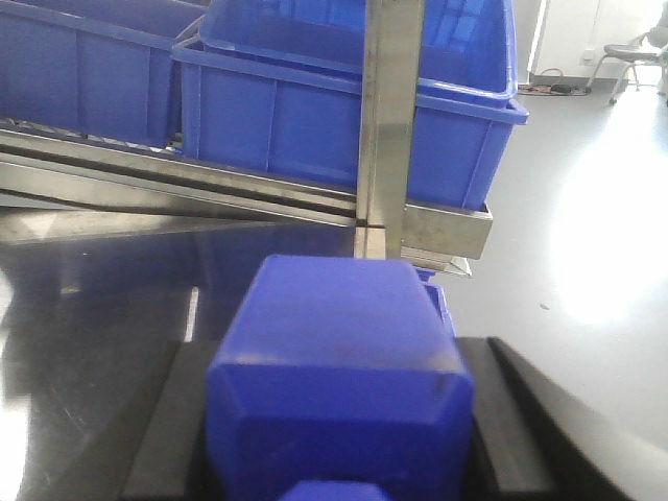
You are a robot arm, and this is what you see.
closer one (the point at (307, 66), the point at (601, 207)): The point at (307, 66).
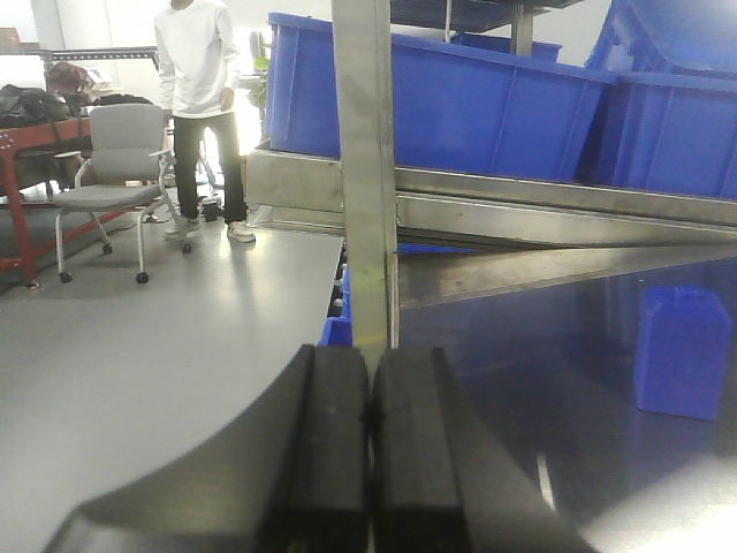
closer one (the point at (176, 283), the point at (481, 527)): The point at (481, 527).
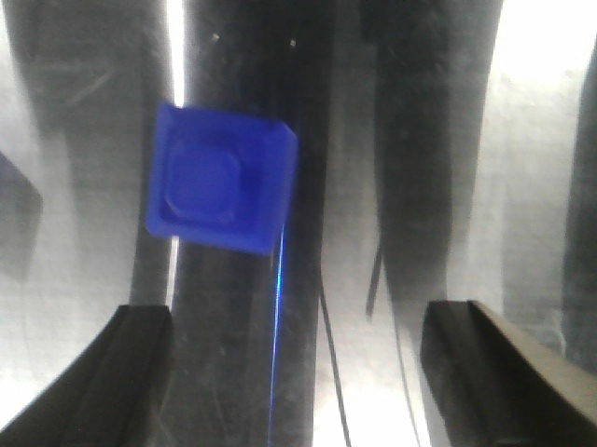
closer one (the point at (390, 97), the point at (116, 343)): The point at (116, 343).
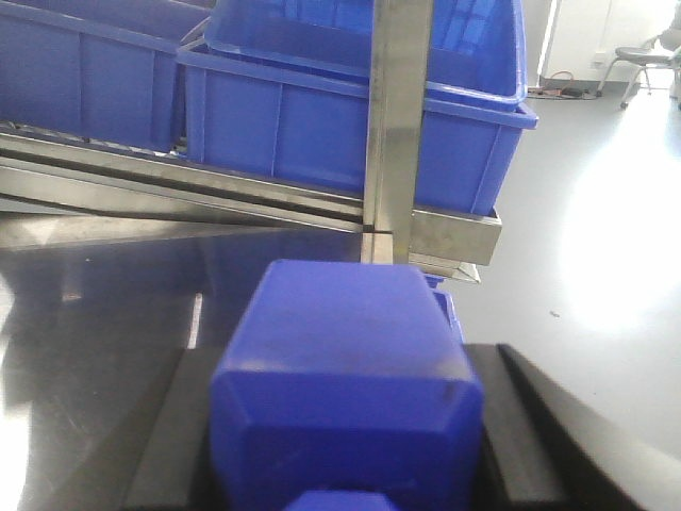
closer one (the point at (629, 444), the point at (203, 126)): The point at (629, 444).
